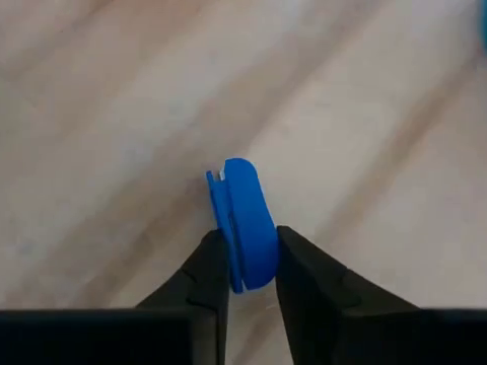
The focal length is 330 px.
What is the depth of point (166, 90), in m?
0.121
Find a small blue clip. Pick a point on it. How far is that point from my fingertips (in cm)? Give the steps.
Where the fingertips would meet: pixel (247, 240), depth ≈ 10.9 cm
Small blue clip: pixel (239, 217), depth ≈ 9.8 cm
Forward = object depth − fingertip depth = 9.8 − 10.9 = -1.1 cm
Right of the fingertips ≈ -0.3 cm
Down from the fingertips ≈ -0.9 cm
Distance = √(forward² + right² + down²) = √((-1.1)² + (-0.3)² + (-0.9)²) = 1.5 cm
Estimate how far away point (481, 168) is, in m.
0.139
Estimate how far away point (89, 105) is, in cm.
11.6
